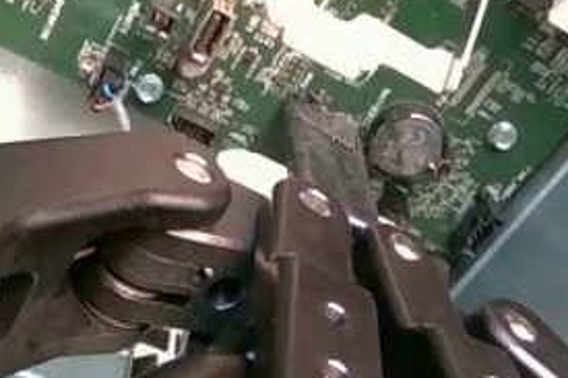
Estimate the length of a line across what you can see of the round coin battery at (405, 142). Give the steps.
True size ~ 2.2 cm
Edges: (401, 177), (410, 102)
Apparent size = sqrt((410 - 401)**2 + (177 - 102)**2) = 76 px
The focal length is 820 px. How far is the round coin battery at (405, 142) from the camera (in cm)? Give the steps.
Depth = focal length * true size / apparent size = 820 * 2.2 / 76 = 23.7 cm
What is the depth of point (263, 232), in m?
0.113
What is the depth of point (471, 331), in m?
0.119
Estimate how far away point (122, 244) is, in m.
0.107
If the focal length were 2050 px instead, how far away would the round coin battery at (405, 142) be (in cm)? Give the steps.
Depth = focal length * true size / apparent size = 2050 * 2.2 / 76 = 59.3 cm
